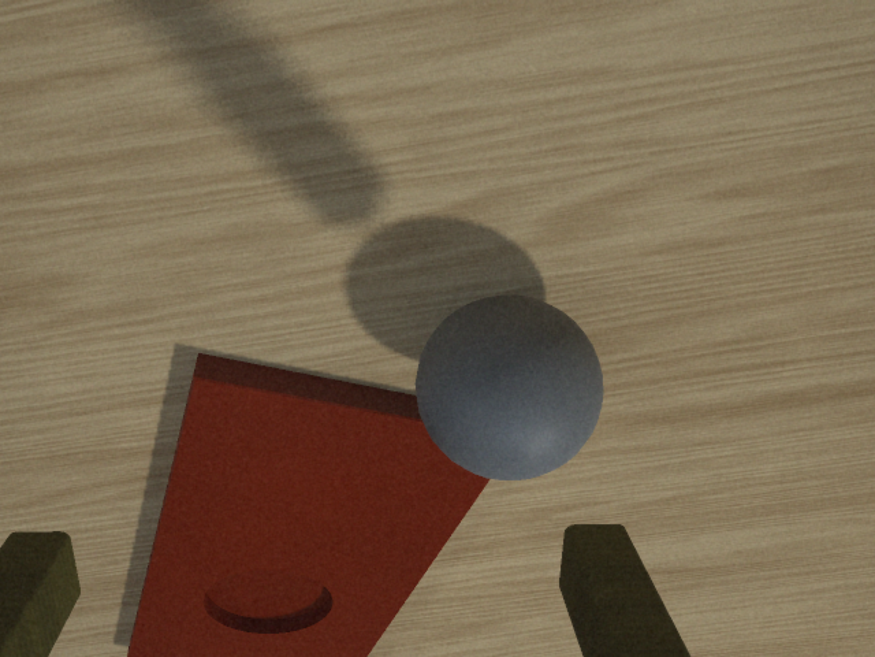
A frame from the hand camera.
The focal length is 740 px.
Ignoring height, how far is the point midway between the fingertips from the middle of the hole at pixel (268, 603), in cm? 12.7
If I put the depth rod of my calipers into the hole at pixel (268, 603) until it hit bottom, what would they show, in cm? 0.6
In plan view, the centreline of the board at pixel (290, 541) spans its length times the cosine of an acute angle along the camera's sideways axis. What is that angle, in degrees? 68
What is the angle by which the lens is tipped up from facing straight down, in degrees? 42
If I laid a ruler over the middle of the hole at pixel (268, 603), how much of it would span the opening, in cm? 4.5
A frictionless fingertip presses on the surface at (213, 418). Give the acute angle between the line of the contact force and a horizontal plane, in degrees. 90
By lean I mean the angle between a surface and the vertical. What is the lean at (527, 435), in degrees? 71
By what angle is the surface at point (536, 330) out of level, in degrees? 80
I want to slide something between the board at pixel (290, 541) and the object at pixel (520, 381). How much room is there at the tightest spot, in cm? 1.1
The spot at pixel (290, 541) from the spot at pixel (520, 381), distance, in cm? 11.4
